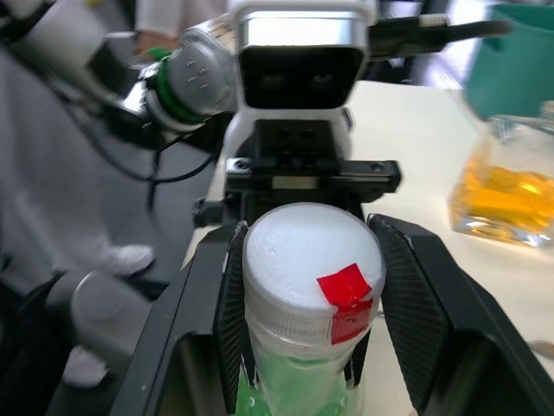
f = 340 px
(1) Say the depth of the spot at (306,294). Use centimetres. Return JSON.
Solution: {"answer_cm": 7.5}
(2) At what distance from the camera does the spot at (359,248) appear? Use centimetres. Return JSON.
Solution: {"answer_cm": 8.5}
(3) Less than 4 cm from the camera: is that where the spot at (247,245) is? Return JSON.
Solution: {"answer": false}
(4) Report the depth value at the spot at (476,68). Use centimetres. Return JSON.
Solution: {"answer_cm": 57.5}
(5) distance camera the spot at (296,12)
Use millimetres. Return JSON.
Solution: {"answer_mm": 93}
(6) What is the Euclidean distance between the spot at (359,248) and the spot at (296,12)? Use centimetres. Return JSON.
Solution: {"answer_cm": 6.6}
